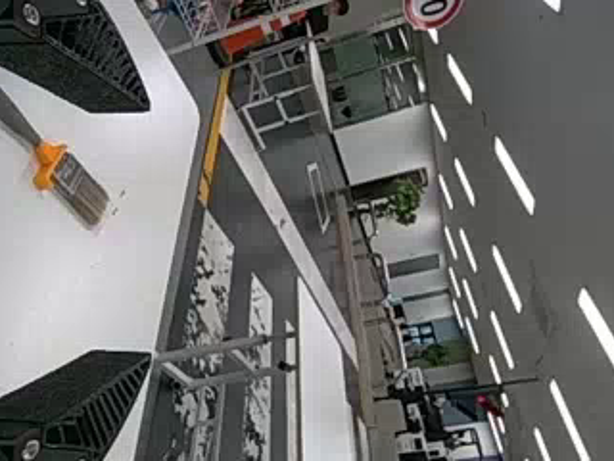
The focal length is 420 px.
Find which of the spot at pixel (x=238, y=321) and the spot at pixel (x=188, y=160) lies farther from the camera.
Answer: The spot at pixel (x=238, y=321) lies farther out.
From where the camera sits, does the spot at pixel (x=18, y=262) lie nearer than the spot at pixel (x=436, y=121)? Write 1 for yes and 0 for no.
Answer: 1
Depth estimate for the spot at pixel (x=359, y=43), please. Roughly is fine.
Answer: Close to 7.9 m.
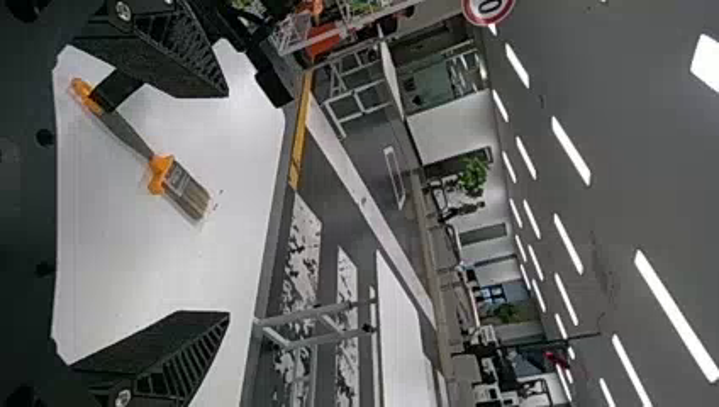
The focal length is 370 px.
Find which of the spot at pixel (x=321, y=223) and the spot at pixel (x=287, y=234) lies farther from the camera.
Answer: The spot at pixel (x=321, y=223) lies farther out.
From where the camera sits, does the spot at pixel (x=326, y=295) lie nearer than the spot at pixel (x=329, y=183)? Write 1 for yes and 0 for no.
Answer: 1
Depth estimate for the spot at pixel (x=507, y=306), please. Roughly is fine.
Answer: Close to 10.3 m.
